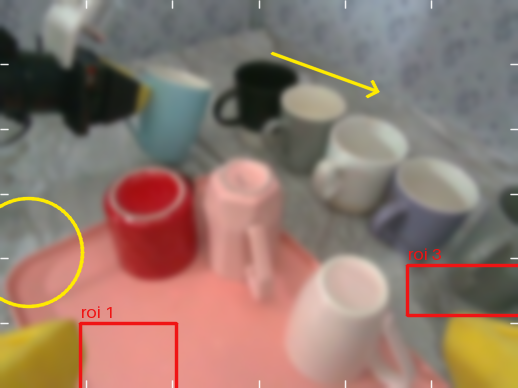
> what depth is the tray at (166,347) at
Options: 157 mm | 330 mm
330 mm
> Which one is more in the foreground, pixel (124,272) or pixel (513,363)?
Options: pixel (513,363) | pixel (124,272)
pixel (513,363)
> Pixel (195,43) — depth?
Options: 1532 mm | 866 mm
866 mm
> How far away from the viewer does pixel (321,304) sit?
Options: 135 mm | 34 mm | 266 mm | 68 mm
266 mm
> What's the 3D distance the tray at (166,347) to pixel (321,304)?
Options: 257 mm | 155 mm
155 mm
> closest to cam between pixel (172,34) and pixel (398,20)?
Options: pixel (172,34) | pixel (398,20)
pixel (398,20)
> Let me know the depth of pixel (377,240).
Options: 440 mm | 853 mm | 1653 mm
440 mm
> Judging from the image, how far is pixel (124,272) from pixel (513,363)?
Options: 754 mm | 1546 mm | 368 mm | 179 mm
368 mm
